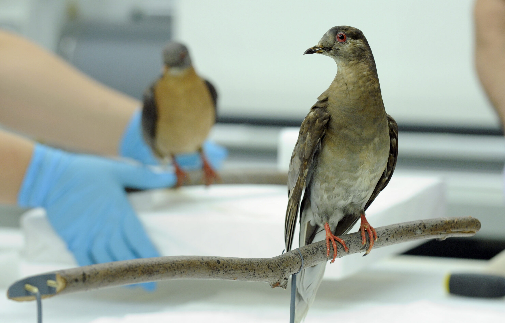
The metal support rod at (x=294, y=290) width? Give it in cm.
approx. 0.5 cm
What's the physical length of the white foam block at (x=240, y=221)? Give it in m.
approx. 0.606 m
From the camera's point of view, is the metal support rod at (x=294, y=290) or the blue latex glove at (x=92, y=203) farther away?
the blue latex glove
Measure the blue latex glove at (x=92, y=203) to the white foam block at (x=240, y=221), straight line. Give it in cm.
approx. 24.6 cm
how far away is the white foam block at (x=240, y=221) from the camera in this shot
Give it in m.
approx. 1.092 m
